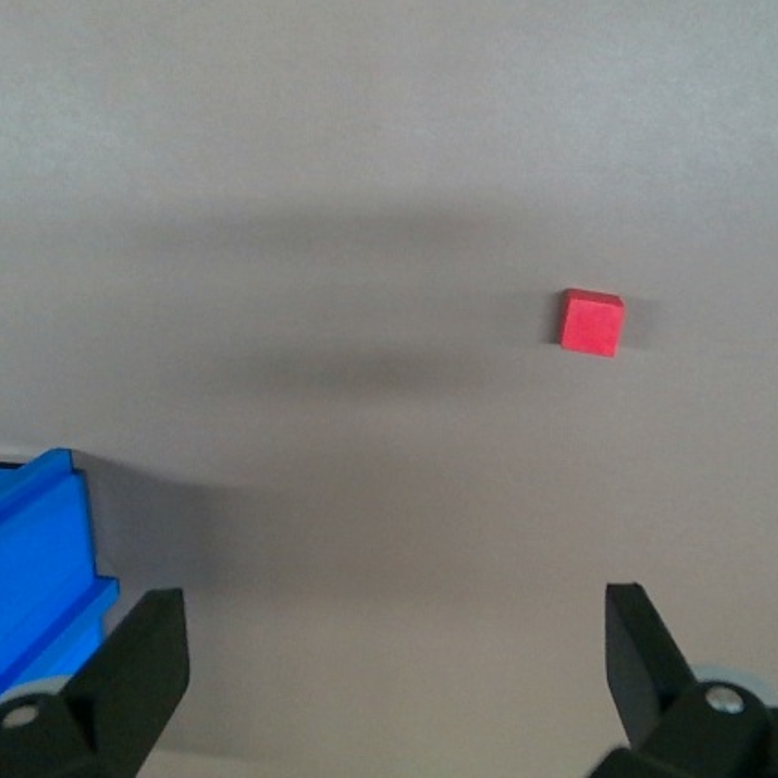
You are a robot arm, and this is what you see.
<question>Based on the photo, is the red cube at (x=593, y=317) narrow enough to grip with fingers that open to 2 inches?</question>
<answer>Yep.</answer>
<question>hey, quick one: which side does the red cube at (x=593, y=317) need to scoot toward to be centred horizontally in the picture?</question>
<answer>left</answer>
